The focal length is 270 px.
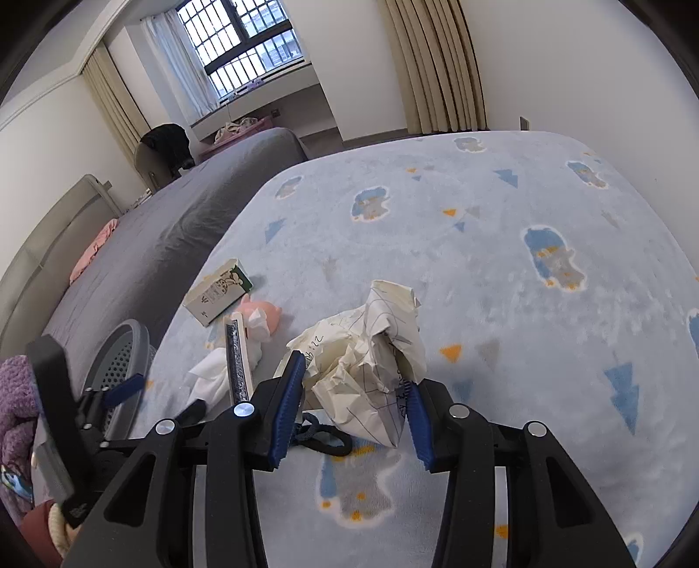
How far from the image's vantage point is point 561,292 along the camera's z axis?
175mm

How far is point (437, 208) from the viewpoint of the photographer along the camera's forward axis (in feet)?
0.960

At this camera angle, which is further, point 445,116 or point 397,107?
point 397,107

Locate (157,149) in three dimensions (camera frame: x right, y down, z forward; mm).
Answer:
(-1463, -1124, 1387)

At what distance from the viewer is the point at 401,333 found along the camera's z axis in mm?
106

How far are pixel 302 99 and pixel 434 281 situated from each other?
8.431 ft

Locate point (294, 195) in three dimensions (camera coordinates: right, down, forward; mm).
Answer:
(-100, -180, 437)

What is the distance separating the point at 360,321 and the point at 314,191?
36.0 centimetres

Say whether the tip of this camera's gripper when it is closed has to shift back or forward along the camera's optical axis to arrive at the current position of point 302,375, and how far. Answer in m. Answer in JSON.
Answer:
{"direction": "back", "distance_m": 0.019}

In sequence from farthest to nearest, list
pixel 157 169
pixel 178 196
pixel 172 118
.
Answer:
pixel 172 118 > pixel 157 169 > pixel 178 196

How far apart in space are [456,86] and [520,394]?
1.791 metres

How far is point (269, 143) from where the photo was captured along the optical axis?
2.912 feet

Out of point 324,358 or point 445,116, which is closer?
point 324,358

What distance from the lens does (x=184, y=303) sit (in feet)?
0.889

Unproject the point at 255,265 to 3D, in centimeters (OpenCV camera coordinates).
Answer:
(-12.6, -4.3, 33.4)

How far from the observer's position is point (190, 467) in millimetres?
62

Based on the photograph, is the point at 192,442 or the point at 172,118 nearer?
the point at 192,442

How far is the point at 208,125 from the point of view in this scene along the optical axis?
6.269 feet

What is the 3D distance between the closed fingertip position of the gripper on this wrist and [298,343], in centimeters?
3.1

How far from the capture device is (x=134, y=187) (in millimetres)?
2003

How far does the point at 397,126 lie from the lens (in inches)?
64.31

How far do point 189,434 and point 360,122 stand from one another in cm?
207.7

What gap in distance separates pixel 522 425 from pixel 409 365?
104mm

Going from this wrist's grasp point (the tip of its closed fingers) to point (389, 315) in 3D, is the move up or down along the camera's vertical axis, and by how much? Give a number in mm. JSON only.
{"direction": "up", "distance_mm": 30}

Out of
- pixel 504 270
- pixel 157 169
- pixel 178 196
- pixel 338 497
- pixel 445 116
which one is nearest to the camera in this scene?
pixel 338 497

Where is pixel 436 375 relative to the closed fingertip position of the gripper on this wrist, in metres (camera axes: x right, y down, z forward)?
(0.058, 0.017, 0.046)

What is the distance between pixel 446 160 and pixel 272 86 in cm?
212.0
